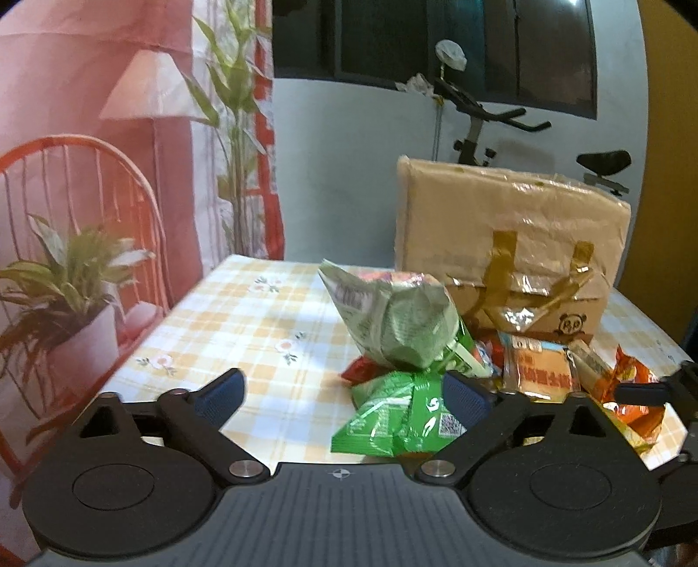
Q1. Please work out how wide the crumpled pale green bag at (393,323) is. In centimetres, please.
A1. About 11.2cm.

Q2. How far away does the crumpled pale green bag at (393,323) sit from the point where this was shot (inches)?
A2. About 10.2in.

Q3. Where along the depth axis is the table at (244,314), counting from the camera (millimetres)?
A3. About 463mm.

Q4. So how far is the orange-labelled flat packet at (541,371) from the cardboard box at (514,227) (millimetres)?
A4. About 151mm.

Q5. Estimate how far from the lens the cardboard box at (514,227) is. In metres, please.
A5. About 0.302m.

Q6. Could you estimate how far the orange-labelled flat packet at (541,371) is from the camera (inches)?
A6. About 10.8in.

